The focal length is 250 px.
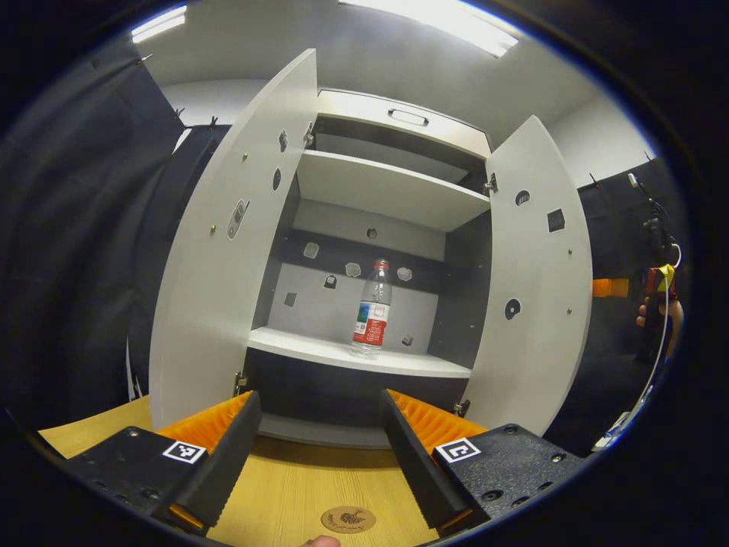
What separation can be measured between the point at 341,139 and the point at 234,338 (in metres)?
0.618

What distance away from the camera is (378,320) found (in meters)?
0.476

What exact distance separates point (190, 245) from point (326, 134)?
22.96 inches

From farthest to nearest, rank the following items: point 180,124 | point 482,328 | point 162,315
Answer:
point 180,124
point 482,328
point 162,315

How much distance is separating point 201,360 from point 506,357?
46.5 centimetres

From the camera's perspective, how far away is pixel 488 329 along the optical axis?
44.5cm

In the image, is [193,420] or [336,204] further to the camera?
[336,204]

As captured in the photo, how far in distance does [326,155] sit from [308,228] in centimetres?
27.7

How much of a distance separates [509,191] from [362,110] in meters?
0.418

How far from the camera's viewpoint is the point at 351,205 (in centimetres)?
70.8

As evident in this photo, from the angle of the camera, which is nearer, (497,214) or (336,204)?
(497,214)

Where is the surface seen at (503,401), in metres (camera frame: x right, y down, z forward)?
(0.257, 0.244, 0.315)

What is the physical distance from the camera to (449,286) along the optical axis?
0.688 m

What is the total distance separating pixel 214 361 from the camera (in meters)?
0.232

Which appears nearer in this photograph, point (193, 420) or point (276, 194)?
point (193, 420)

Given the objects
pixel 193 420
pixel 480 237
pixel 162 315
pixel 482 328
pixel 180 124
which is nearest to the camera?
pixel 193 420

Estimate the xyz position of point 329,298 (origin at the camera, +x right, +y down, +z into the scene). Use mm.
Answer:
(-100, 83, 686)

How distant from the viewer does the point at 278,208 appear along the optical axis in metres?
0.390

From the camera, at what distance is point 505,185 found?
460 mm

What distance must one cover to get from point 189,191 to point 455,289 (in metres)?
1.062

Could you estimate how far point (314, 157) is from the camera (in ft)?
1.551

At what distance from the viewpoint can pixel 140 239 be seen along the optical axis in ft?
1.967

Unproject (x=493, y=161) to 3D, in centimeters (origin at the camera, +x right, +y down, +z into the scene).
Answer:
(34.9, -32.2, 50.4)
